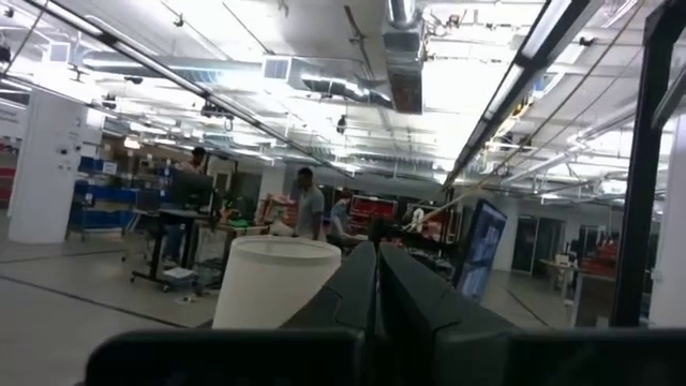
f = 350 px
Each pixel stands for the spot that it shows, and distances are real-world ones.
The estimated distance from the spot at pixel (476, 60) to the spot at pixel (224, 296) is 2.76 meters.
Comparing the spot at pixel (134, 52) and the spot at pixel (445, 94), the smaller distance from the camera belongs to the spot at pixel (134, 52).
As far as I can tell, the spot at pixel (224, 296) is 0.56 meters from the camera.
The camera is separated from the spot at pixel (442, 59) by 2.82 meters.
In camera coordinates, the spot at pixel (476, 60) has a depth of 2.72 meters.
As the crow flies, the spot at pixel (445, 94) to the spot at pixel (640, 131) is 3.00 meters.
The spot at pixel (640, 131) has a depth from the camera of 0.65 meters.
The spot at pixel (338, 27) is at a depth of 2.84 meters.
